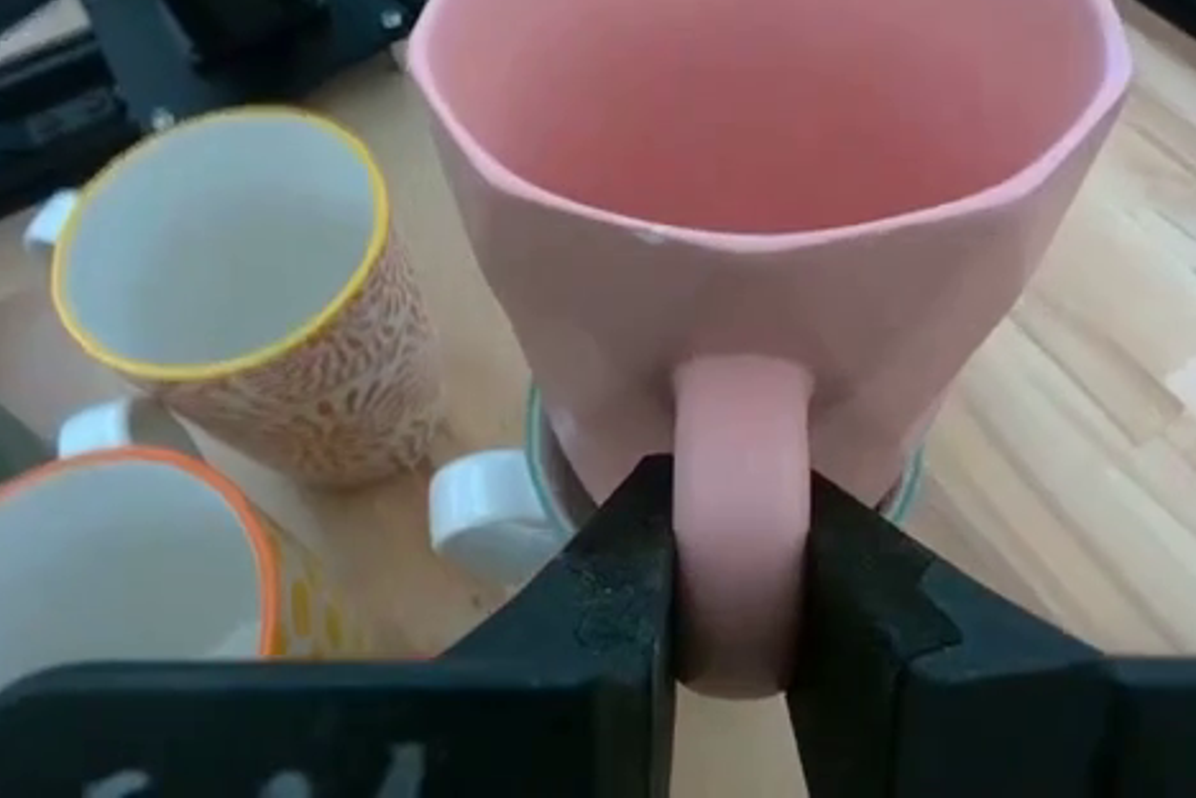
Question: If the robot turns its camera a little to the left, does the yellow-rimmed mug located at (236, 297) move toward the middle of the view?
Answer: yes

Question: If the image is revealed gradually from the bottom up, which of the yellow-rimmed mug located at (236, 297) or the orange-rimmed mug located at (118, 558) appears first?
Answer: the orange-rimmed mug

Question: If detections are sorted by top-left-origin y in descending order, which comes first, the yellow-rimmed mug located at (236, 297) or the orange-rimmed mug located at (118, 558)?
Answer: the orange-rimmed mug

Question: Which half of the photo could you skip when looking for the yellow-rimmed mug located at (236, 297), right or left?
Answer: right

